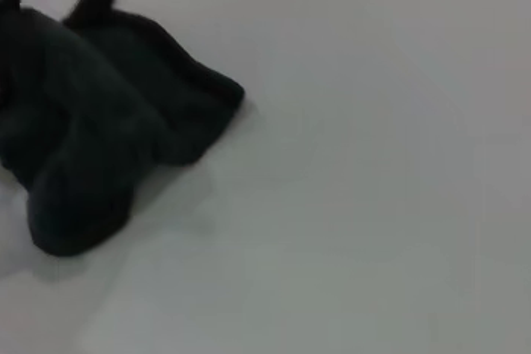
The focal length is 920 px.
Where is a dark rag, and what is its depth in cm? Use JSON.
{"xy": [102, 101], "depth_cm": 33.4}
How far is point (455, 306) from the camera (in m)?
0.302
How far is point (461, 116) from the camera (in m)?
0.342
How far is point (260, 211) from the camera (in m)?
0.336
